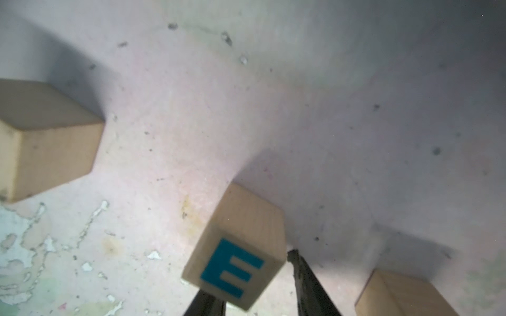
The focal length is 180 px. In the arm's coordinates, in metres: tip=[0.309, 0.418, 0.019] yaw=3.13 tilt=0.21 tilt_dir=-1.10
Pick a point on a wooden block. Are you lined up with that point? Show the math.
Wooden block: pixel (238, 258)
Where the gripper would land: (255, 263)
Error right in the picture ≈ -0.003 m
Error up in the picture ≈ 0.031 m
Picture right, in the arm's axes = (cos(yaw), sin(yaw)) = (cos(3.13), sin(3.13)) = (-1.000, 0.012)
Picture up, in the arm's axes = (-sin(yaw), cos(yaw)) = (-0.012, -1.000)
Move = error right * picture right + error up * picture up = -0.003 * (-1.000, 0.012) + 0.031 * (-0.012, -1.000) = (0.003, -0.031) m
New position = tip + move = (0.309, 0.418) + (0.003, -0.031) = (0.312, 0.387) m
Length of the move = sqrt(0.003^2 + (-0.031)^2) = 0.031 m
Lined up (within 0.02 m)? 0.031 >= 0.02, so no
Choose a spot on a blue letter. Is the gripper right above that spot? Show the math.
Blue letter: pixel (218, 265)
Where the gripper would land: (255, 263)
Error right in the picture ≈ -0.009 m
Error up in the picture ≈ 0.028 m
Picture right, in the arm's axes = (cos(yaw), sin(yaw)) = (cos(3.13), sin(3.13)) = (-1.000, 0.012)
Picture up, in the arm's axes = (-sin(yaw), cos(yaw)) = (-0.012, -1.000)
Move = error right * picture right + error up * picture up = -0.009 * (-1.000, 0.012) + 0.028 * (-0.012, -1.000) = (0.009, -0.028) m
New position = tip + move = (0.309, 0.418) + (0.009, -0.028) = (0.318, 0.390) m
Length of the move = sqrt(0.009^2 + (-0.028)^2) = 0.029 m
Lined up (within 0.02 m)? 0.029 >= 0.02, so no
